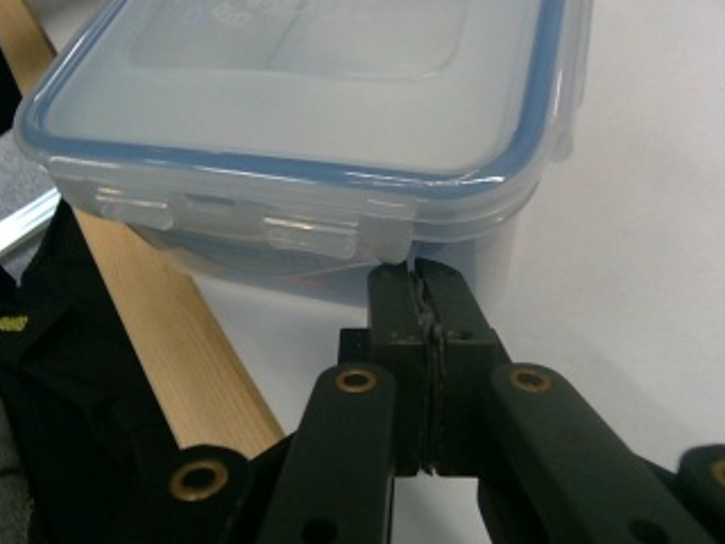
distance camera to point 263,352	15.5 cm
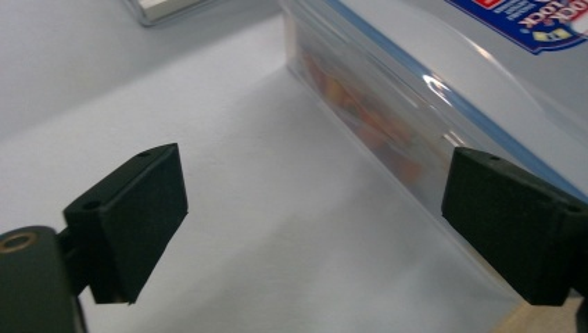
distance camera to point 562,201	6.4 cm
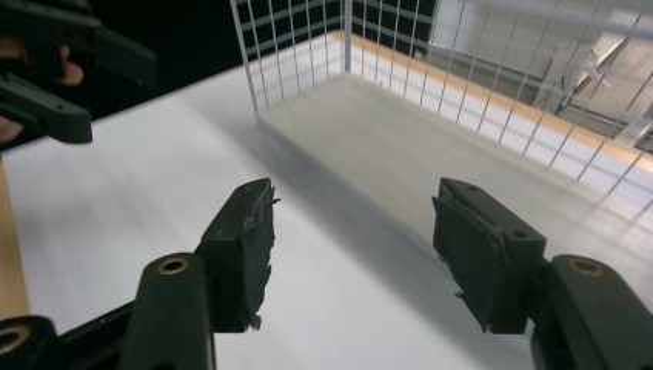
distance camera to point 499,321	7.2 cm
